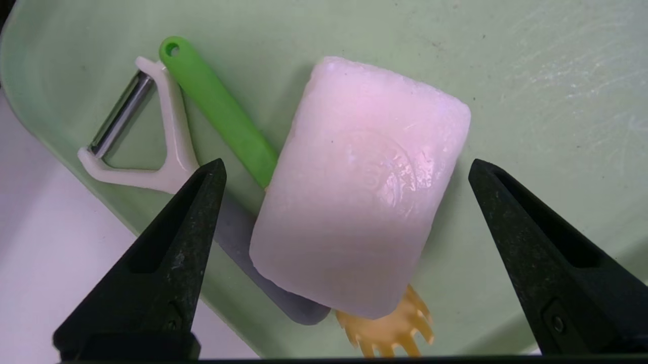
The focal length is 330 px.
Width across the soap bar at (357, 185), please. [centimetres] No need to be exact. 6cm wide.
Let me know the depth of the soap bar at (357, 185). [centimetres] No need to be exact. Somewhere near 11cm.
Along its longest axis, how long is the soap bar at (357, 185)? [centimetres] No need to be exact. Roughly 8cm at its longest.
